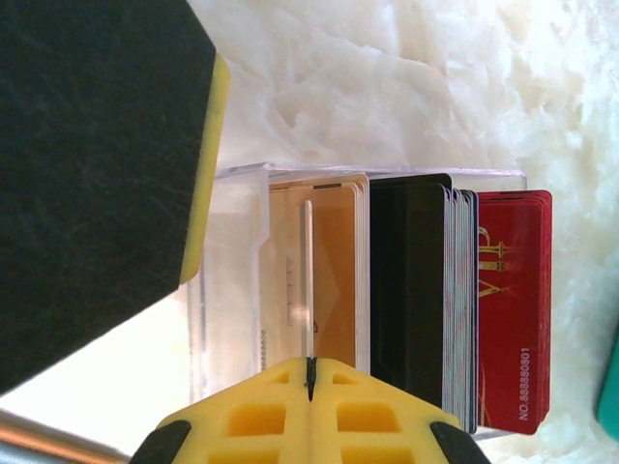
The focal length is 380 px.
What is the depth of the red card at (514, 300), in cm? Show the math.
Real size ≈ 8.9 cm
Edges: (513, 431), (515, 192)
Apparent size = √((515 - 513)² + (431 - 192)²) = 239 px
Depth = focal length · real size / apparent size = 380 · 8.9 / 239 = 14.2 cm
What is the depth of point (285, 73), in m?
0.170
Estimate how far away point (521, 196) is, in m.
0.138
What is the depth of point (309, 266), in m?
0.126
